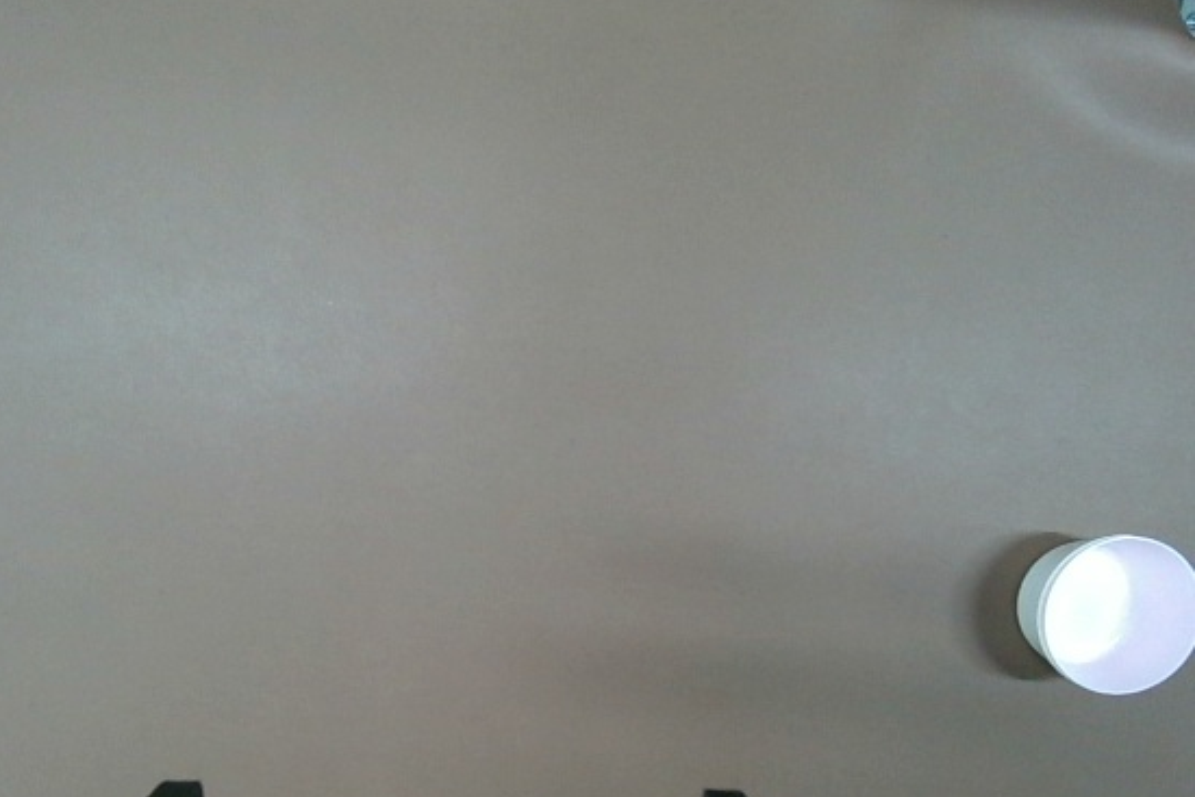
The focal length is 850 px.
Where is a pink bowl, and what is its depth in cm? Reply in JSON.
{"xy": [1109, 615], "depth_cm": 63.9}
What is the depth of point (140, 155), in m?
0.62
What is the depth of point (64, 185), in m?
0.62
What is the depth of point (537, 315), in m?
0.64
